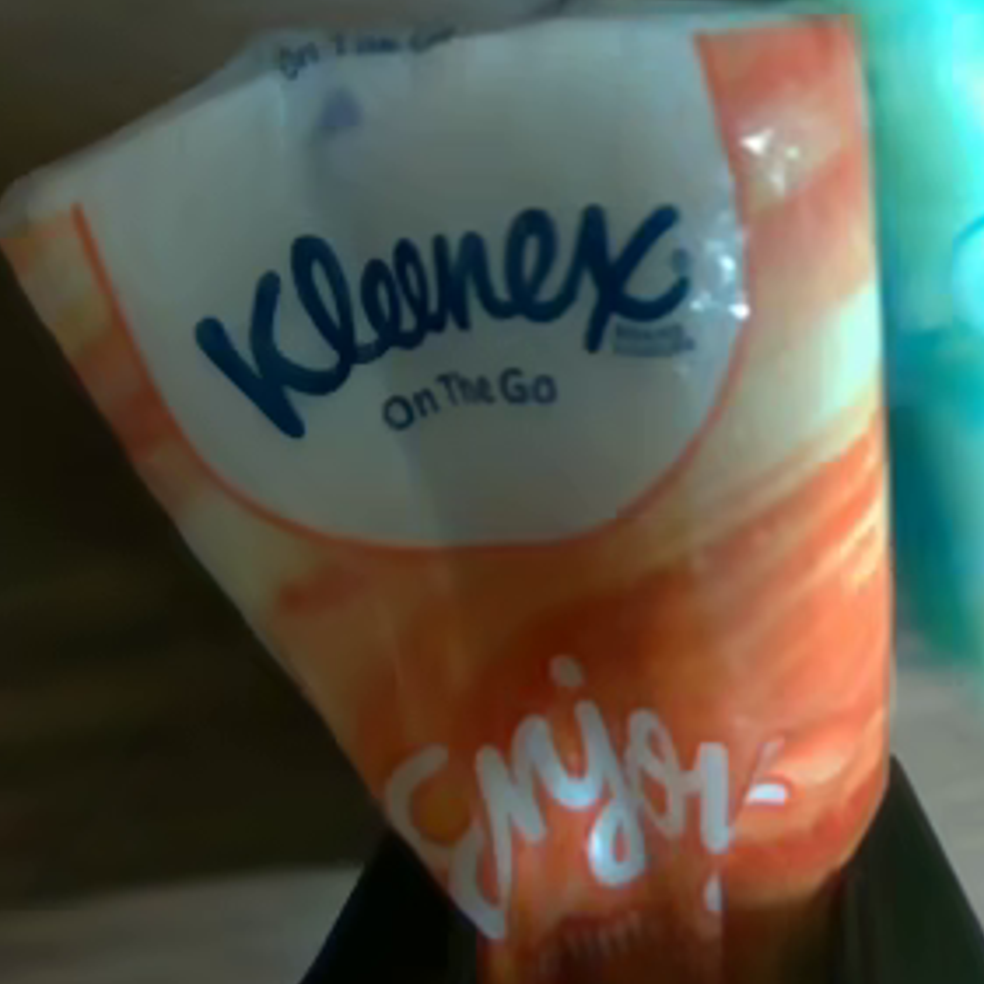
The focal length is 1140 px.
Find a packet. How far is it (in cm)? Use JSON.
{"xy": [449, 281], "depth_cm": 5.7}
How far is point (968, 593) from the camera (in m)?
0.09
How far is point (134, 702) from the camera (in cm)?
9.3
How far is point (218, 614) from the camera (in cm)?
9.2
